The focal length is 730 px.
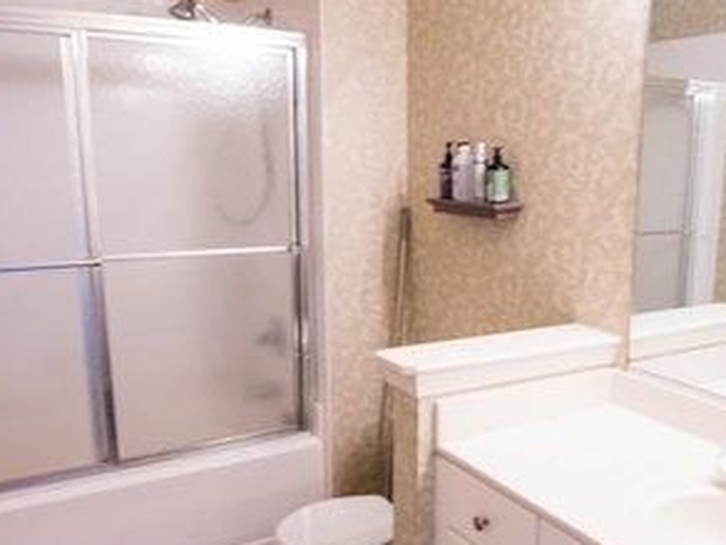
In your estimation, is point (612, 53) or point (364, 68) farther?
point (364, 68)

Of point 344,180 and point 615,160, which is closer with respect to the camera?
point 615,160

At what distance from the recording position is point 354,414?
2727mm

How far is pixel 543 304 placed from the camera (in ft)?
6.70

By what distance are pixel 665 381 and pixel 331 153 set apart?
1392 mm

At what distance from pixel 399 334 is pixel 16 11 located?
1535mm

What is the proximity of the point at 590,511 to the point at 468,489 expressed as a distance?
31 centimetres

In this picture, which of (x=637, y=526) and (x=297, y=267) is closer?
(x=637, y=526)

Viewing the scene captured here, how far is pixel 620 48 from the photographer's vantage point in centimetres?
172

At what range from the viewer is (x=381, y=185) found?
8.75ft

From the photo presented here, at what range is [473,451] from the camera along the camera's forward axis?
5.04 feet

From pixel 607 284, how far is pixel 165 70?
1574mm

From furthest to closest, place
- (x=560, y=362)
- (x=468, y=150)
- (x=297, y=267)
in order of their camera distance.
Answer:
(x=297, y=267) → (x=468, y=150) → (x=560, y=362)

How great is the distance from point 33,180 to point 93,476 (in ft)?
3.12

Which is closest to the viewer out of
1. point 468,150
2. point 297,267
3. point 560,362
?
point 560,362

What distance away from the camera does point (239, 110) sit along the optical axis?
263 cm

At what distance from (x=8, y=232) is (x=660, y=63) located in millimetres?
1930

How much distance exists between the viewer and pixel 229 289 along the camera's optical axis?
106 inches

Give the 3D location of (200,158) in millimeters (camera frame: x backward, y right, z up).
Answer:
(-2603, -523, 379)

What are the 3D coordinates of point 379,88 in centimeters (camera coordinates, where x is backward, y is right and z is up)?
(-261, 7, 64)

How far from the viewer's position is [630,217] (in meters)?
1.73

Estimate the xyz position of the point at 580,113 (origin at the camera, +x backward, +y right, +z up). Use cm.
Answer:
(-186, 57, 41)

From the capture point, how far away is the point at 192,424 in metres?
2.67
